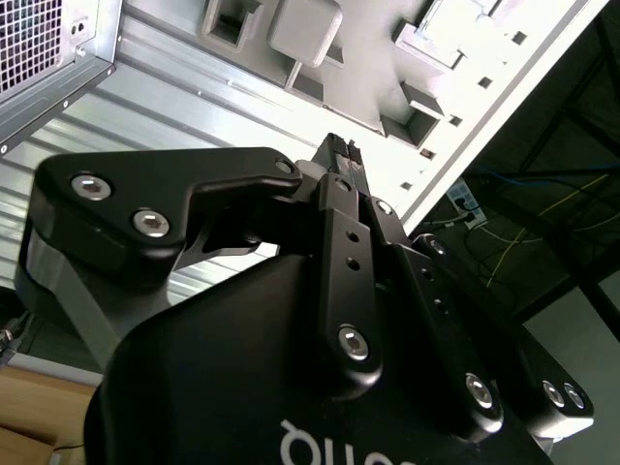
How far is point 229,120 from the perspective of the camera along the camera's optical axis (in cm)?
36.0

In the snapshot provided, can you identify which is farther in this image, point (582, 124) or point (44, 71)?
point (582, 124)

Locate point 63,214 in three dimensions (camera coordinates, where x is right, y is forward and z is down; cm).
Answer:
(-4.4, 6.9, -0.3)

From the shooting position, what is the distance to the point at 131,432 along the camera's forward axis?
5.1 cm

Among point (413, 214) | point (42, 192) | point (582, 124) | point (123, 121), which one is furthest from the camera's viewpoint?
point (582, 124)

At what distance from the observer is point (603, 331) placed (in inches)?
56.53

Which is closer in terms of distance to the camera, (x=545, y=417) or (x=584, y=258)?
(x=545, y=417)

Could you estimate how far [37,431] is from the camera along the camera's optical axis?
1080mm

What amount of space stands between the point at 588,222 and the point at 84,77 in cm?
171.2

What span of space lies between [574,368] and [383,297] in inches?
72.24

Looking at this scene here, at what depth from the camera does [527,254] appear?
5.095ft

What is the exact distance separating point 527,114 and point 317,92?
1143mm

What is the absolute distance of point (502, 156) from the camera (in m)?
1.29

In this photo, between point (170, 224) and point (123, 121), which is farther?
point (123, 121)

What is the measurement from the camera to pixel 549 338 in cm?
165.2

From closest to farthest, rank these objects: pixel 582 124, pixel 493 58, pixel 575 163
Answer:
pixel 493 58, pixel 582 124, pixel 575 163

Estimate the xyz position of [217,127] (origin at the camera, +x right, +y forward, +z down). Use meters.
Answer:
(-0.086, 0.364, -0.098)

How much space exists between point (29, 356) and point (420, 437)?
1195 millimetres

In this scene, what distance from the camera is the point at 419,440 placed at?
69 millimetres

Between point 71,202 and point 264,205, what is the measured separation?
55 mm

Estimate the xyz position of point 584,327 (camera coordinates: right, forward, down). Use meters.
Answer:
(1.102, 1.511, 0.386)

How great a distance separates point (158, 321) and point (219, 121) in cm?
32.5

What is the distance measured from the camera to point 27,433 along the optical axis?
1088mm
